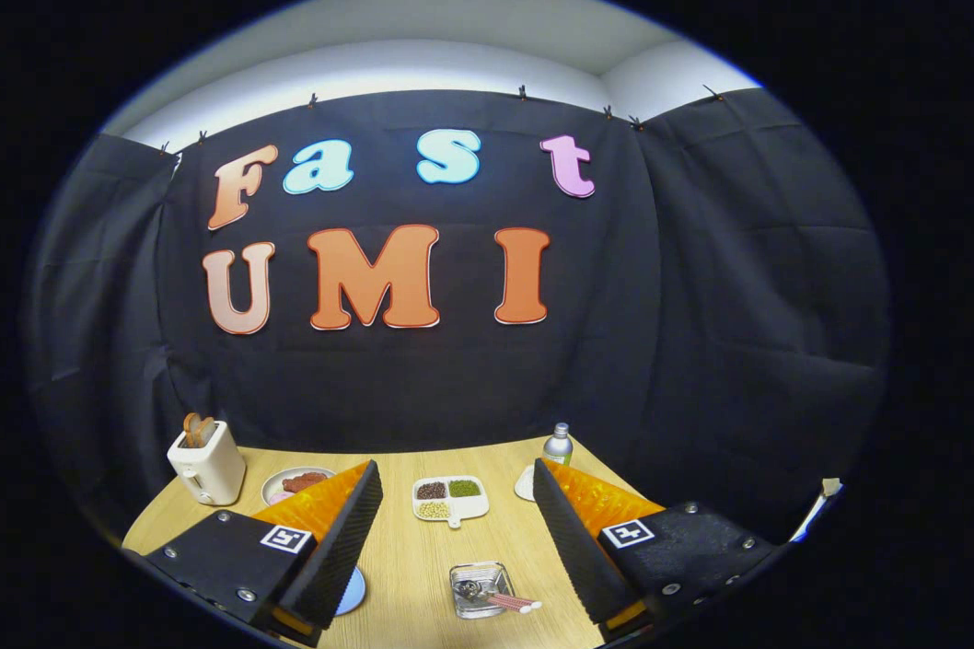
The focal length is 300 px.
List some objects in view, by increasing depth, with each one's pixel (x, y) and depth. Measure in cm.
- plastic bottle: [559, 448]; 51.0 cm
- white divided plate: [474, 506]; 51.3 cm
- orange letter: [243, 174]; 64.2 cm
- blue letter: [325, 167]; 67.9 cm
- orange letter: [215, 264]; 69.9 cm
- blue letter: [449, 155]; 71.3 cm
- pink letter: [565, 156]; 74.0 cm
- orange letter: [401, 265]; 76.5 cm
- orange letter: [521, 304]; 82.3 cm

